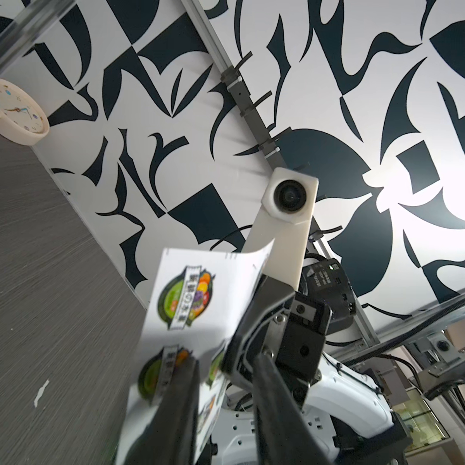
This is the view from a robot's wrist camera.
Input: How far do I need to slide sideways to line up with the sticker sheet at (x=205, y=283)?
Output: left by 0.5cm
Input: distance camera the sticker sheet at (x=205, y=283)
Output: about 8.2cm
